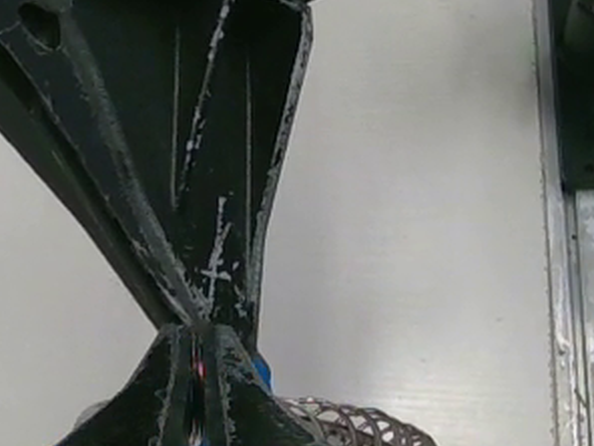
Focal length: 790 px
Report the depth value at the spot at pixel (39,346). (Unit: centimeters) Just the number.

51.0

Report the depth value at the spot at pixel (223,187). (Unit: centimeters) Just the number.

16.9

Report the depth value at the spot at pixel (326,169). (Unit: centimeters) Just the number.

53.4

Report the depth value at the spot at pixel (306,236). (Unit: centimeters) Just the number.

51.6

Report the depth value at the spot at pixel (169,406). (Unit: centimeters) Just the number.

9.9

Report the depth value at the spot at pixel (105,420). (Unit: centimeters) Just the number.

9.4

